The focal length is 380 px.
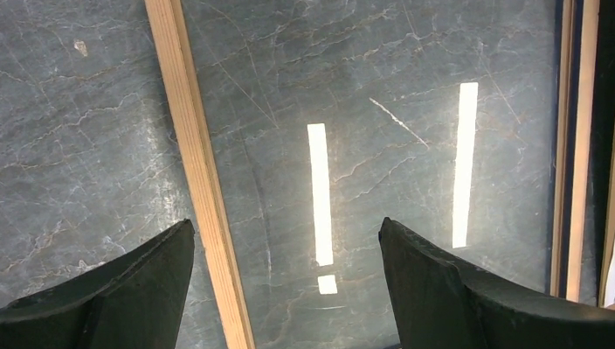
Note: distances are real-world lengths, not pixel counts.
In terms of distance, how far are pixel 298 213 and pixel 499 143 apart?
0.612ft

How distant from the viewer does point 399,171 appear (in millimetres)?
313

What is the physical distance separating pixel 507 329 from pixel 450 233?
0.29 metres

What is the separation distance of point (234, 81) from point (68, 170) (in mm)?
126

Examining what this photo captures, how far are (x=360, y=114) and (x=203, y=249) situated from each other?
0.16m

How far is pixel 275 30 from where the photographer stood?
0.26 m

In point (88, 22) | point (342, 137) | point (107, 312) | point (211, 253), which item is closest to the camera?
point (107, 312)

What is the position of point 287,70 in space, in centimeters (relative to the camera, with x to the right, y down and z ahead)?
(-1.4, -7.4, 27.1)

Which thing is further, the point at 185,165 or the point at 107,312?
the point at 185,165

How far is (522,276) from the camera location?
0.38 metres

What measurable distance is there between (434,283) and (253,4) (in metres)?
0.22

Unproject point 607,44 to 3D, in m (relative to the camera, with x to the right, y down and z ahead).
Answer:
(0.249, -0.108, 0.323)

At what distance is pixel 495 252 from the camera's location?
36.1cm

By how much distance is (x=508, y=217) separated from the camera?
35.5cm

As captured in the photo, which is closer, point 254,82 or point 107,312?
point 107,312

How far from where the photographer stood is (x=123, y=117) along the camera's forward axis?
24.8 cm

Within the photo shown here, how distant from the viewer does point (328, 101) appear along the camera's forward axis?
0.931 feet

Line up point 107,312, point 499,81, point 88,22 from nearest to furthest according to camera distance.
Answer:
1. point 107,312
2. point 88,22
3. point 499,81

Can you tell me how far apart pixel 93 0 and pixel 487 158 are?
12.61 inches

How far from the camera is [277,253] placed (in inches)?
11.83

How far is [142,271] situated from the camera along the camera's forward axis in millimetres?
94

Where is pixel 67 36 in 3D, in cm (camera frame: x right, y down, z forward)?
(-14.9, -8.6, 22.9)

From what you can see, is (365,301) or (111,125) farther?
(365,301)
